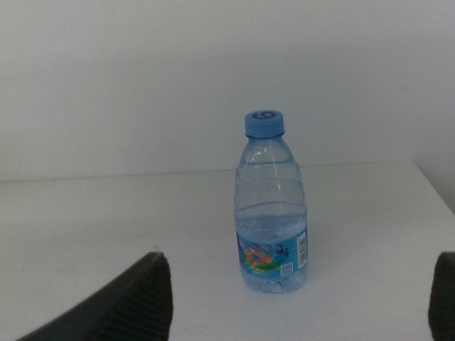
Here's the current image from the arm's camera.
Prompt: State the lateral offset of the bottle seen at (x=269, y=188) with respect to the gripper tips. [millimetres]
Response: That's 15 millimetres left.

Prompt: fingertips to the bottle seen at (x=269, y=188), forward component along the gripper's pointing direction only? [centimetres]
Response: 23.0 centimetres.

